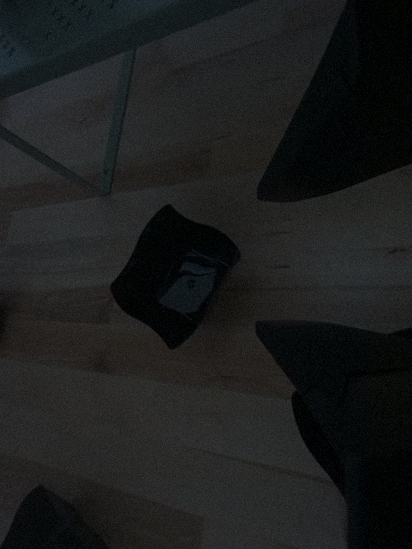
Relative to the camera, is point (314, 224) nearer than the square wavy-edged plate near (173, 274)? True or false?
true

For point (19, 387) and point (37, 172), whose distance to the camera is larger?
point (37, 172)

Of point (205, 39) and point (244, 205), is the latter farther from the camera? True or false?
false

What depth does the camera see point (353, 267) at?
0.247 metres

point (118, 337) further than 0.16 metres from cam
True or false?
true

